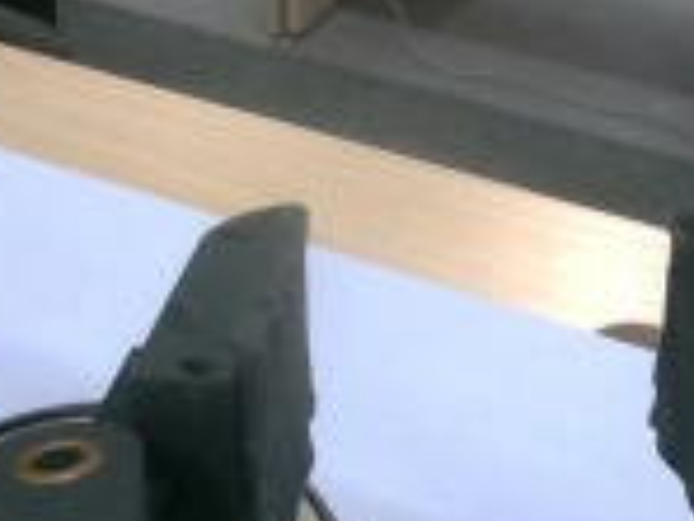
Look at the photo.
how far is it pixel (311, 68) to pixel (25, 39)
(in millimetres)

507 millimetres.

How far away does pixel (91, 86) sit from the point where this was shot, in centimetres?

49.5 centimetres.

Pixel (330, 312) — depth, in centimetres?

34.7 centimetres.

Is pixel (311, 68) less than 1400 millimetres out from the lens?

No.

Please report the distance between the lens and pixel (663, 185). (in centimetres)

153.9 centimetres.

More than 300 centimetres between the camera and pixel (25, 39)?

No.

